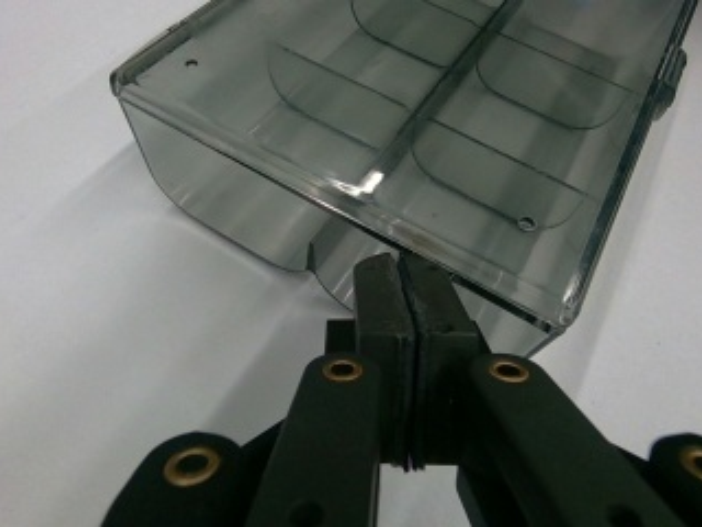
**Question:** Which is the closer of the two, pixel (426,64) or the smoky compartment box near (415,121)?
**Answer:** The smoky compartment box near (415,121)

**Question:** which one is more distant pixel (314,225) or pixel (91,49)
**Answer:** Pixel (91,49)

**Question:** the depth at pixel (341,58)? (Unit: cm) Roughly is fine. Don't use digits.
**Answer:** Twenty centimetres

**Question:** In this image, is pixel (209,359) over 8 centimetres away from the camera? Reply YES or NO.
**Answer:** YES

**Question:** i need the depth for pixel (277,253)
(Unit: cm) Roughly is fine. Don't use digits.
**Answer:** Fifteen centimetres

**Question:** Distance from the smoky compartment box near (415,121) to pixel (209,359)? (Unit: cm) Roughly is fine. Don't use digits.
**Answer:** Ten centimetres

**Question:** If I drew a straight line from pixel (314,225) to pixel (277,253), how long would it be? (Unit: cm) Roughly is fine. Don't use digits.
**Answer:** Three centimetres

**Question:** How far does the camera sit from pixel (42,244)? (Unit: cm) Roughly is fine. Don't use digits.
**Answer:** Fifteen centimetres

